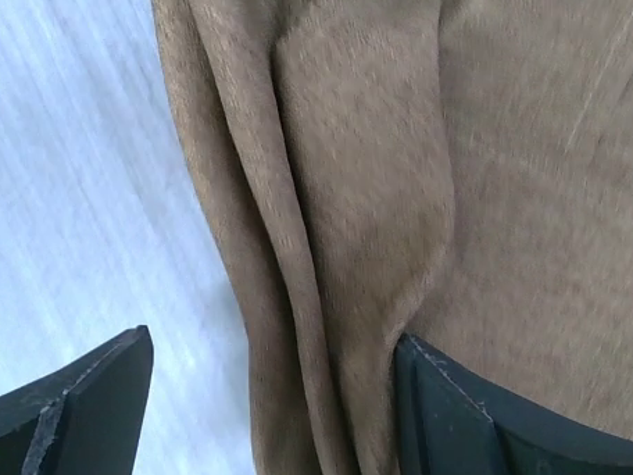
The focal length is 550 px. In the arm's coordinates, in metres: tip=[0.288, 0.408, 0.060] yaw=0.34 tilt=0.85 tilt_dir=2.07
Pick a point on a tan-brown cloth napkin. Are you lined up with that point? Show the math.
Tan-brown cloth napkin: pixel (465, 157)
Spot straight below the gripper: (271, 345)
Offset right in the picture ~ 0.057 m
Offset up in the picture ~ 0.058 m
Picture right, in the arm's axes = (cos(yaw), sin(yaw)) = (cos(0.34), sin(0.34)) = (0.943, 0.333)
Picture up, in the arm's axes = (-sin(yaw), cos(yaw)) = (-0.333, 0.943)
Move = offset right * picture right + offset up * picture up = 0.057 * (0.943, 0.333) + 0.058 * (-0.333, 0.943) = (0.034, 0.074) m
New position = tip + move = (0.288, 0.408) + (0.034, 0.074) = (0.322, 0.482) m
Distance to move = sqrt(0.034**2 + 0.074**2) = 0.081 m
Lined up (within 0.02 m)? 0.081 >= 0.02, so no
